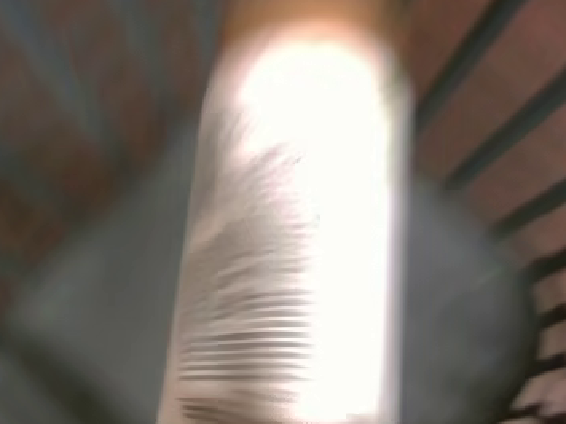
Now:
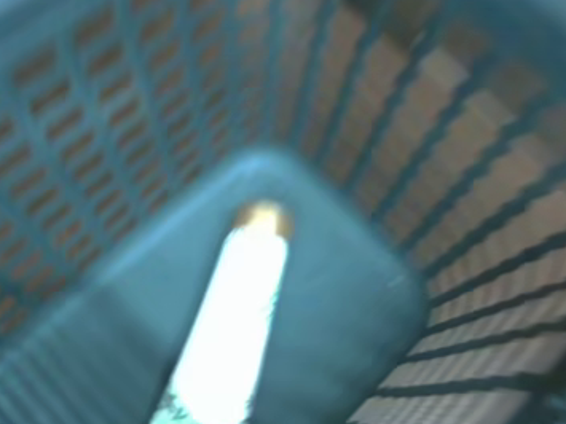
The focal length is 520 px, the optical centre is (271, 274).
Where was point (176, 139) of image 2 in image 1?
[98, 119]
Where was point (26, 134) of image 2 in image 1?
out of view
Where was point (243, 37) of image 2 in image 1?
out of view
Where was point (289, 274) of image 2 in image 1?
hidden
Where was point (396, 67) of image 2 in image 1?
out of view
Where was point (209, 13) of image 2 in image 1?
out of view
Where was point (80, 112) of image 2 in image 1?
out of view
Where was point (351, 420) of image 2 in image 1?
out of view
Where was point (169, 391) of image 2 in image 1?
out of view
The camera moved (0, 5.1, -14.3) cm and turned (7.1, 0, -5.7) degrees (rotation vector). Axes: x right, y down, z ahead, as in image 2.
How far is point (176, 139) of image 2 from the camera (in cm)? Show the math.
In image 1: (98, 119)
Lens distortion: small
Without the rotation = (98, 119) rotated by (-7.1, 0, 5.7) degrees = (116, 171)
Disparity in x = 116 − 176 = -60 px
Pixels from centre = 116 − 271 = -155 px
Depth = (focal length × move right − pixels from centre × move ahead) ÷ disparity = (520 × 0 − (-155) × (-14.3)) ÷ (-60) = (0 − 2216.5) ÷ (-60) = -2216.5 ÷ (-60) = 36.9 cm
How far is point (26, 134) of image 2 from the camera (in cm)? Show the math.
In image 1: out of view, so can't triangulate
Depth by eye ≈ 27.0 cm
